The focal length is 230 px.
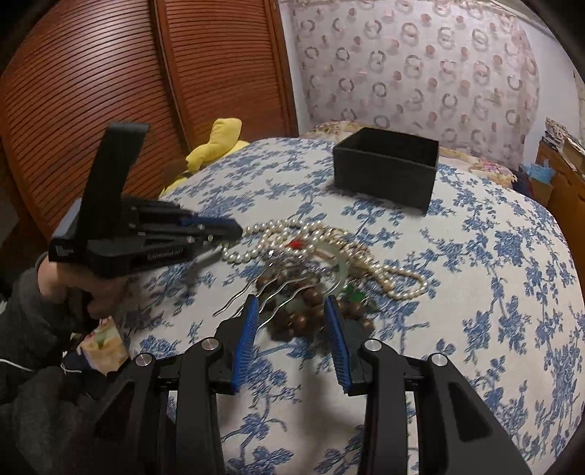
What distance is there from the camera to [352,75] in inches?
62.13

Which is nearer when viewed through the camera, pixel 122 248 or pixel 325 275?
pixel 122 248

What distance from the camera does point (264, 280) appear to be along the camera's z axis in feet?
0.567

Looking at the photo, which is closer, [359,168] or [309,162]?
[359,168]

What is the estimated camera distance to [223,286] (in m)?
0.195

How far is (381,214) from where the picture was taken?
0.239 meters

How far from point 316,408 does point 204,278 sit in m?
0.153

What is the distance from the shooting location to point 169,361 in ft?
0.216

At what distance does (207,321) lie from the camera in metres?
0.169

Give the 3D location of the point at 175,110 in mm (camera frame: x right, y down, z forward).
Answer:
(-468, -553, 702)

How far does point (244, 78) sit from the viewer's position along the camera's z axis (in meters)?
0.895

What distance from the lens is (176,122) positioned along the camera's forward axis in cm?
74.0

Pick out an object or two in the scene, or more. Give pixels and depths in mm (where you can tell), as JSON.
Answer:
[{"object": "wooden beads", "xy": [310, 311], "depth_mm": 147}, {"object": "pearl necklace", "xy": [270, 238]}]

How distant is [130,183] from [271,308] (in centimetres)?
83.8

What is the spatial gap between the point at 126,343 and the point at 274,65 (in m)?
1.446

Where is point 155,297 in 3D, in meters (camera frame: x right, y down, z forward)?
(-0.137, 0.052, 0.193)

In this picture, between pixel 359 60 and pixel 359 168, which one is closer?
pixel 359 168

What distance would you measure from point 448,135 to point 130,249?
224.1cm
